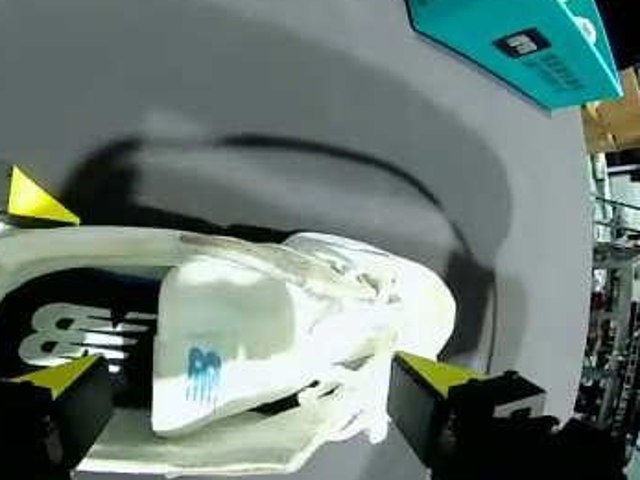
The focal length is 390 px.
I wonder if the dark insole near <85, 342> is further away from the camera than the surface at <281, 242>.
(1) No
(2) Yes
(1)
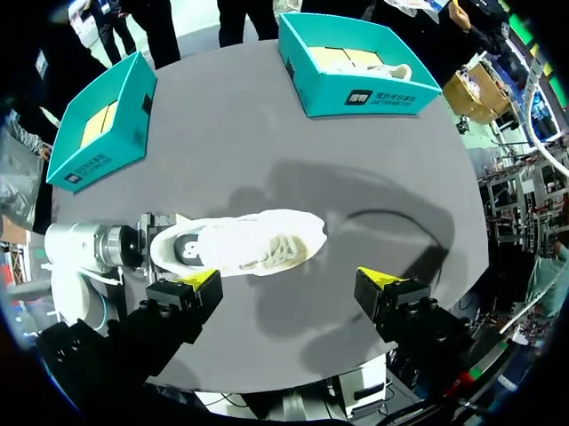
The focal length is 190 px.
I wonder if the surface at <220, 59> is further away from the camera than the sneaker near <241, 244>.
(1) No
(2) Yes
(2)
